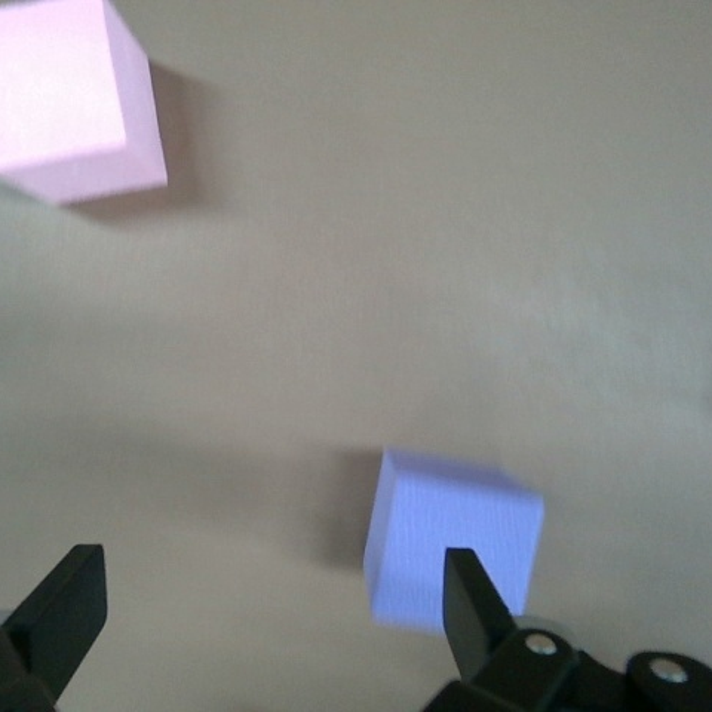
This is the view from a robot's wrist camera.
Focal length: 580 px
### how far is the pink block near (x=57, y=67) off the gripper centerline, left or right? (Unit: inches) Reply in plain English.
Just about 3.5 in to the left.

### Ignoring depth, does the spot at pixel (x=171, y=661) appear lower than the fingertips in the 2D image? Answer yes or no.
Yes.

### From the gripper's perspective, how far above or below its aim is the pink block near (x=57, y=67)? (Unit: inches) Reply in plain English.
6.8 in up.

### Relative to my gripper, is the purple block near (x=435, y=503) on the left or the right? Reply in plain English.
I'd say right.

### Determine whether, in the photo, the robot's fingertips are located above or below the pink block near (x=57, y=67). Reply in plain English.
The robot's fingertips appear below the pink block near (x=57, y=67) in the photo.

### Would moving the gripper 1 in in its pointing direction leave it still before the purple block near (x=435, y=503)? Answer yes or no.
Yes.

